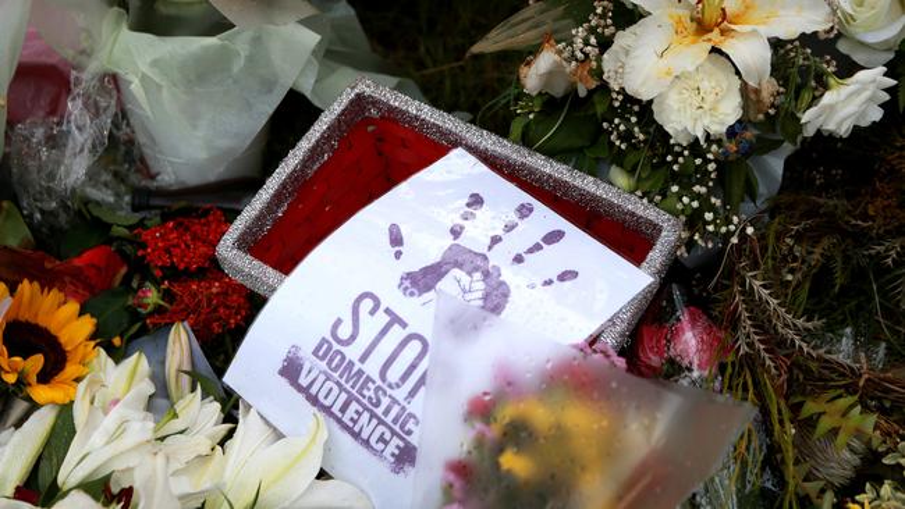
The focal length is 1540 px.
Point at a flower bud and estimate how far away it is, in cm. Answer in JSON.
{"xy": [178, 362], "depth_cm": 140.1}
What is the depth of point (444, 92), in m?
1.972
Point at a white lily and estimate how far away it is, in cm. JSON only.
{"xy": [109, 420], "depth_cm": 126.6}
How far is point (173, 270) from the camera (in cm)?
153.7
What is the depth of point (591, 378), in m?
1.162
